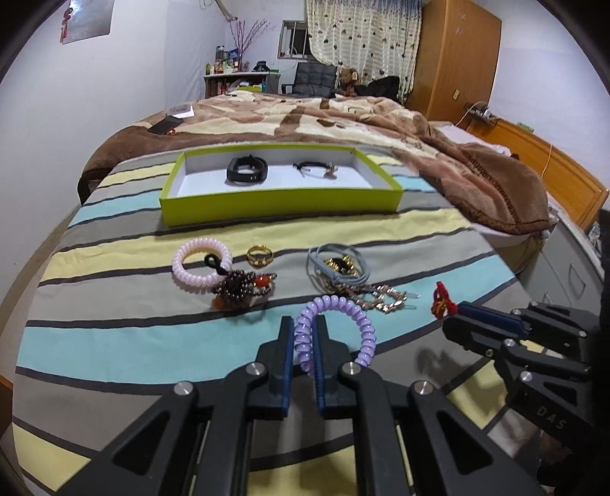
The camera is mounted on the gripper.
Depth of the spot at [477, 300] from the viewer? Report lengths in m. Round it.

0.19 m.

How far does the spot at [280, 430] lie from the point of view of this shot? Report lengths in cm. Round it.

10 cm.

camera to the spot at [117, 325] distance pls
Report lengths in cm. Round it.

13 cm.

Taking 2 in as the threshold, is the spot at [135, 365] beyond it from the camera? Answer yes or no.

Yes.

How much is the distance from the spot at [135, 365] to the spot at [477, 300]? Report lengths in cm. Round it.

30 cm.

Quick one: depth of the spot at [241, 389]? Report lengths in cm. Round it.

7 cm.

